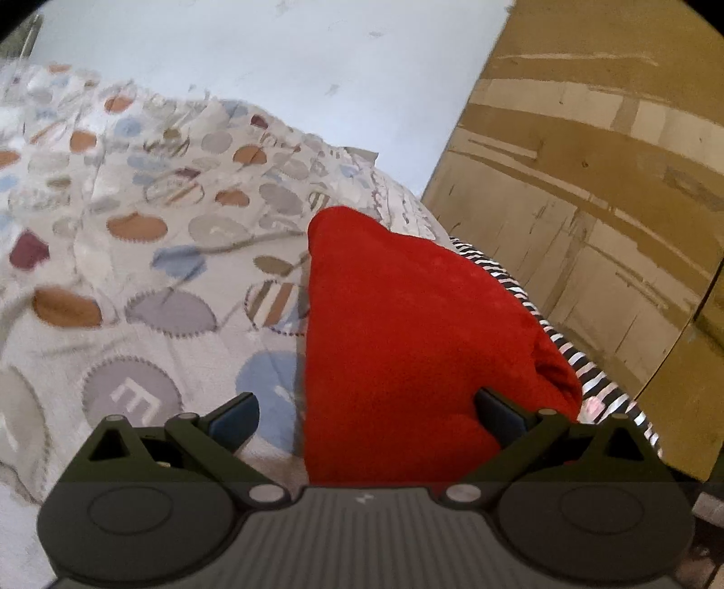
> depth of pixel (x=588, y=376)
17.1 inches
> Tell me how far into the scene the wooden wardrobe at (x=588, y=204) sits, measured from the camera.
29.3 inches
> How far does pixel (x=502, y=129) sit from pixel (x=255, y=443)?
54.2 inches
